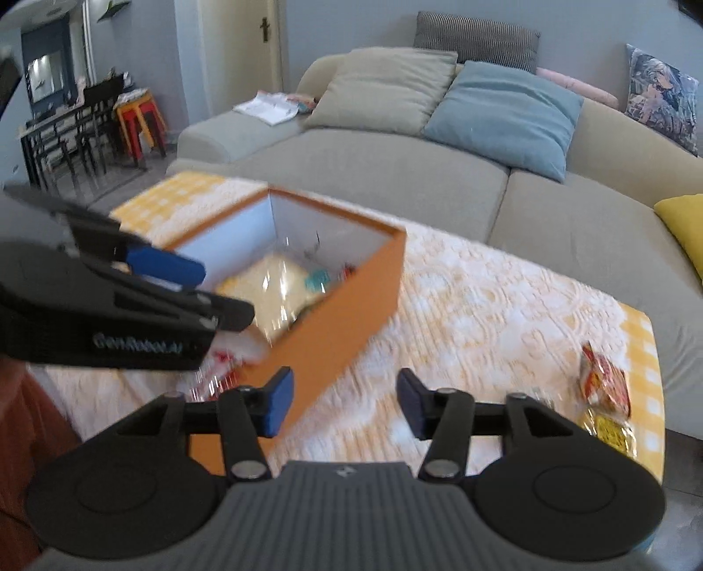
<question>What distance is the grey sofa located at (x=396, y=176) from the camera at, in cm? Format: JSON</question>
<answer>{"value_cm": 71.0}</answer>
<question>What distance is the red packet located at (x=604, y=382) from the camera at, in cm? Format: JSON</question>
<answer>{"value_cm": 26.0}</answer>
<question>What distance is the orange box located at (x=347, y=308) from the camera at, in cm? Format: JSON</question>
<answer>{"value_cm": 28.7}</answer>
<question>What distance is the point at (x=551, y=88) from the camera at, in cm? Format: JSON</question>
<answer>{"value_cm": 73.7}</answer>
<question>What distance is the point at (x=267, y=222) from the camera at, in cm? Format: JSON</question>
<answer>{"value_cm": 45.0}</answer>
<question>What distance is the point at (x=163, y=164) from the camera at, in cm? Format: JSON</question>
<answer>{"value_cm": 208.5}</answer>
